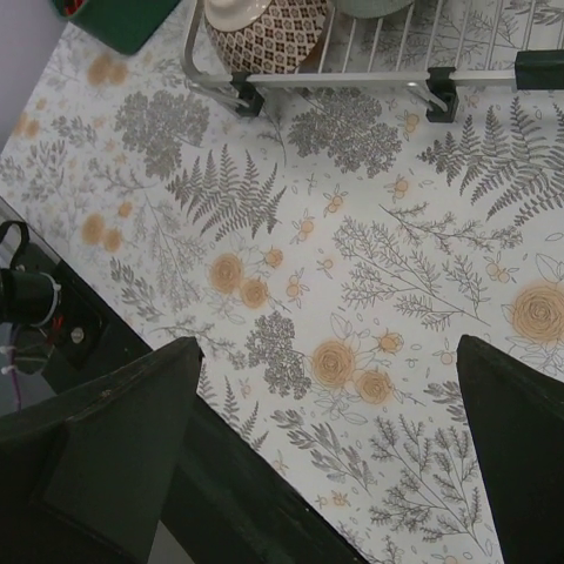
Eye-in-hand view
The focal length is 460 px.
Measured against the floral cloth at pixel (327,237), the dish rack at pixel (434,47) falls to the right in the image.
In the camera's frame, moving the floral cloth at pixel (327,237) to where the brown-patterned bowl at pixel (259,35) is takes 56 millimetres left, 163 millimetres up and 41 millimetres back.
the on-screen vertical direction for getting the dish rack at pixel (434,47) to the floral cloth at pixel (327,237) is down
